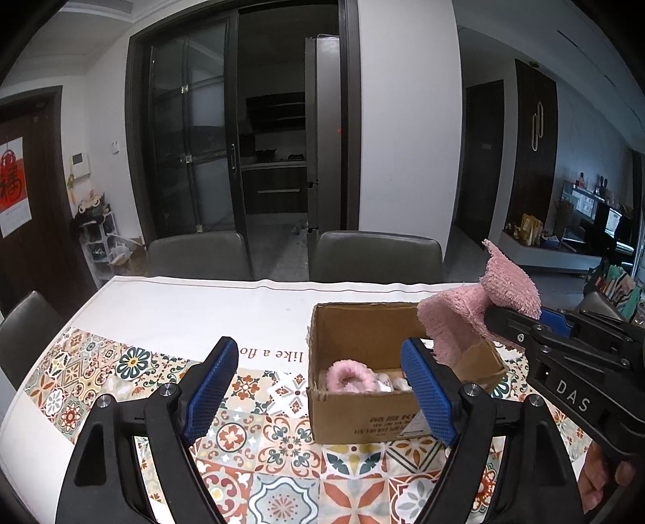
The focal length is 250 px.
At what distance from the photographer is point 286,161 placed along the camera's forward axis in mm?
3023

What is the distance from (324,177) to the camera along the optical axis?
58.04 inches

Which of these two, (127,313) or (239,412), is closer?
(239,412)

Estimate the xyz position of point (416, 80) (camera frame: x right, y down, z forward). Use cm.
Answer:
(51.5, -103.3, 94.6)

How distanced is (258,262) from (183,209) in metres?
0.874

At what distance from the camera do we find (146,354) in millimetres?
420

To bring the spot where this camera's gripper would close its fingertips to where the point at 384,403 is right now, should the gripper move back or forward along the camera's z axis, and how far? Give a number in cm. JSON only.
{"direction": "forward", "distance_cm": 8.9}

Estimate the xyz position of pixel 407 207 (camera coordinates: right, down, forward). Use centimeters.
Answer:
(50.6, -38.4, 133.6)

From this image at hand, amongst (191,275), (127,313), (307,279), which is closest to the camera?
(127,313)

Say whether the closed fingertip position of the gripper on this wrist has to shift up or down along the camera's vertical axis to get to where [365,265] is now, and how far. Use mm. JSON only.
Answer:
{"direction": "up", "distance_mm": 59}

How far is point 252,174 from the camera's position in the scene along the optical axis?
3.103 m

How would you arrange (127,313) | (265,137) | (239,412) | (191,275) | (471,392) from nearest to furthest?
(471,392)
(239,412)
(127,313)
(191,275)
(265,137)

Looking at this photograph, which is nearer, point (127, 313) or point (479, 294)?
point (479, 294)

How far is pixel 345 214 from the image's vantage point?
4.699 feet

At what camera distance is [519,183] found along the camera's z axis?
177.2cm

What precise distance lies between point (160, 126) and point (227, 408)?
1767 mm

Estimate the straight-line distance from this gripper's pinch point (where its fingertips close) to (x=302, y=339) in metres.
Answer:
0.367

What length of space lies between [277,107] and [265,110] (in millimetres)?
175

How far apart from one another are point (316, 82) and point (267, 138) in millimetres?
2243

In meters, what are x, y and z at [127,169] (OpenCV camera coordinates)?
(-1.359, -0.744, 1.240)

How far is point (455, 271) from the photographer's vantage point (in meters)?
2.089

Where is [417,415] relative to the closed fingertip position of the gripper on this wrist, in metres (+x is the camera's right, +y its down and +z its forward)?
(0.114, 0.130, 0.109)

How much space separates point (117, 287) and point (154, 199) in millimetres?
1164

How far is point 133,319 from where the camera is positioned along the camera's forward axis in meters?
0.513

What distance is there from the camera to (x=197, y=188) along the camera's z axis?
1.461 metres

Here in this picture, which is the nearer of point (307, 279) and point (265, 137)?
point (307, 279)

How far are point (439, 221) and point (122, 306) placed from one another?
1.588 m
